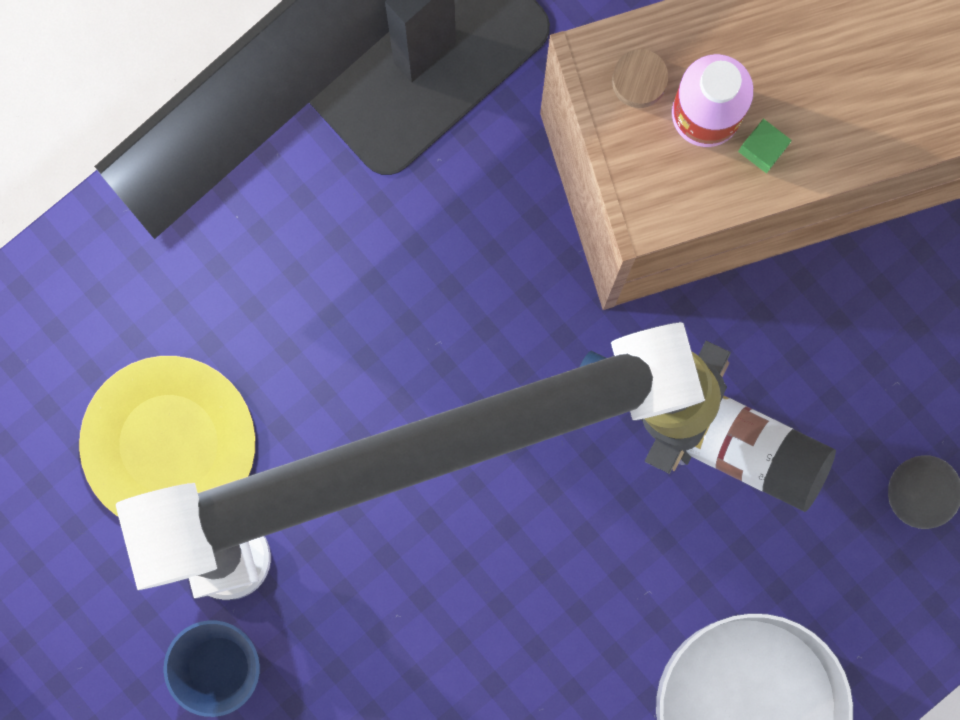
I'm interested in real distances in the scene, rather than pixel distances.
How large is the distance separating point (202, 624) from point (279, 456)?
183 mm

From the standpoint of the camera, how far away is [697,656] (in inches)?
105.95

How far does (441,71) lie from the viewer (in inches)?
107.62

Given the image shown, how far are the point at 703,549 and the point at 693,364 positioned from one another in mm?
429

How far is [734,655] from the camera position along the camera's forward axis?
2691 millimetres

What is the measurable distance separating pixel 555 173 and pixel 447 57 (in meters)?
0.147

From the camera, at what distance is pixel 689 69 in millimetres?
2274

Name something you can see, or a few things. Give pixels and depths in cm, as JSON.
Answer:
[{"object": "cup", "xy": [211, 668], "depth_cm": 268.9}, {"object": "block", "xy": [764, 145], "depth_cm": 234.1}]

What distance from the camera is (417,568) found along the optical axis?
2702 millimetres

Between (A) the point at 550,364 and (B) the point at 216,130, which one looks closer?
(B) the point at 216,130

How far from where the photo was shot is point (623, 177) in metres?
2.368

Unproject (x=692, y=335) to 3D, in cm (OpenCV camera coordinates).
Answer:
(19.6, -2.3, 272.2)

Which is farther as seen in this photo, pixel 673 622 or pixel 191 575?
pixel 673 622

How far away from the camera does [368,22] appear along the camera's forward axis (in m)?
2.495

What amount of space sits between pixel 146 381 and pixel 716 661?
0.580 meters

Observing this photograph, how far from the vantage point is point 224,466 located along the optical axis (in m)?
2.701

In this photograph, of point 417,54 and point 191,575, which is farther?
point 417,54

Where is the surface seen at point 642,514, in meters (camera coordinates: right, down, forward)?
(0.149, 0.142, 2.707)
